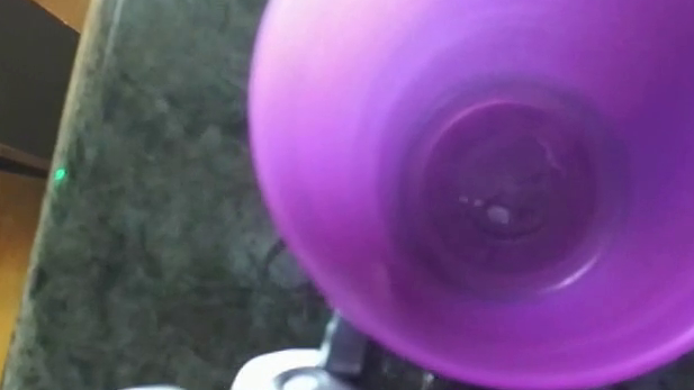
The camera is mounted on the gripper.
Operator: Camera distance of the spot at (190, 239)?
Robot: Approximately 0.200 metres.
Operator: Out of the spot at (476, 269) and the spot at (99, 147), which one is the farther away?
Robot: It would be the spot at (99, 147).
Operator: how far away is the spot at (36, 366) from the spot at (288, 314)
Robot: approx 0.061 metres
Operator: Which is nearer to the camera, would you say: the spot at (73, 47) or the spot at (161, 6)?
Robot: The spot at (161, 6) is nearer the lens.
